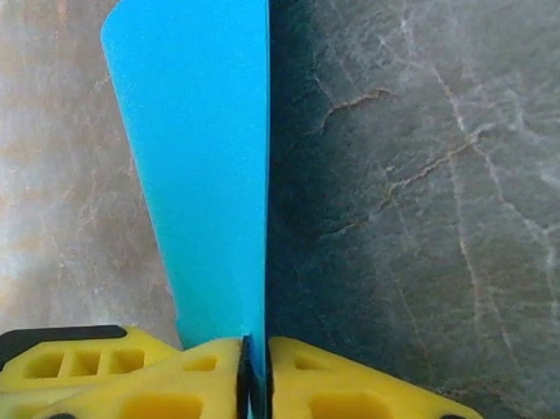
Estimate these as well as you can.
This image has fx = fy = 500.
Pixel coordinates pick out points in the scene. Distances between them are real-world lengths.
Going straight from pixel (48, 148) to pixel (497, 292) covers 245 millimeters.
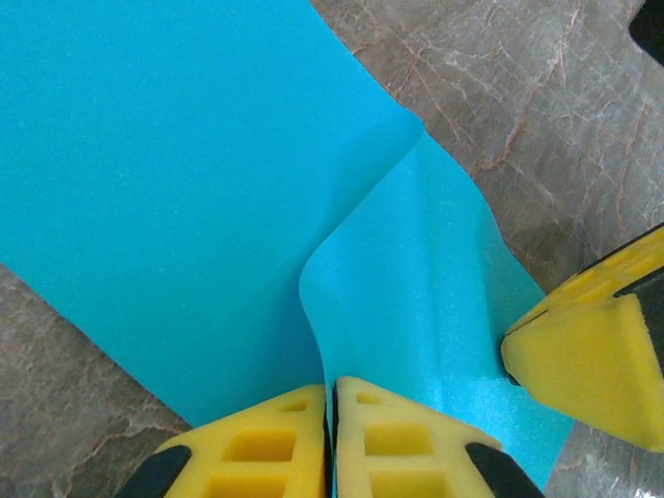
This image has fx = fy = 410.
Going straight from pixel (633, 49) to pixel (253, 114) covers 175 millimeters.
